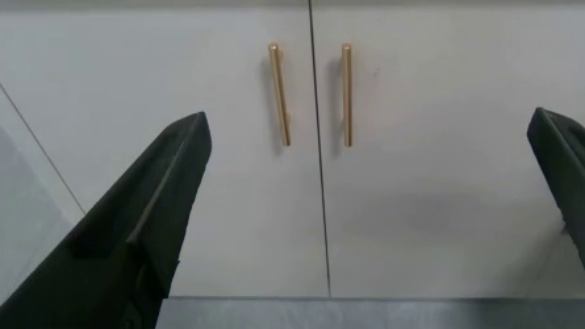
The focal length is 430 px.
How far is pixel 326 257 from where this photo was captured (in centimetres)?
77.2

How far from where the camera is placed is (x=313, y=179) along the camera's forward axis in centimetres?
62.2

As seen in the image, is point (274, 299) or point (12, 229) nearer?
point (12, 229)

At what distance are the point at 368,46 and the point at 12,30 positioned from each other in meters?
0.376

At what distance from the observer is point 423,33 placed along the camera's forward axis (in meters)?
0.441

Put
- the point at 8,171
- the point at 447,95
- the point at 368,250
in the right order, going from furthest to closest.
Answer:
the point at 368,250, the point at 8,171, the point at 447,95

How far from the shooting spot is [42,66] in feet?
1.650

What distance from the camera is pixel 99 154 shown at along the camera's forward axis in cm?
60.1

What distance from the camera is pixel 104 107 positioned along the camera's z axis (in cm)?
54.2

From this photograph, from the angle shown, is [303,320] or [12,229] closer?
[12,229]

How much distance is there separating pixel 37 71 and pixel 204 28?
0.672 ft

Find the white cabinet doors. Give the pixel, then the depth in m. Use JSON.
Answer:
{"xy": [314, 153], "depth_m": 0.582}

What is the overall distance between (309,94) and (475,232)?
39.4 cm

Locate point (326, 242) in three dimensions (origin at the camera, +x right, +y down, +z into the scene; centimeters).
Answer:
(6.0, 13.3, 73.7)

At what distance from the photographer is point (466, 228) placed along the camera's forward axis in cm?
68.8

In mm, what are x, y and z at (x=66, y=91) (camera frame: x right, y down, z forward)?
(-263, -86, 527)

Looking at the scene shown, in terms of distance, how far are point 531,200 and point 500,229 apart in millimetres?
80

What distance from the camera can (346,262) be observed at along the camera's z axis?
78.0cm
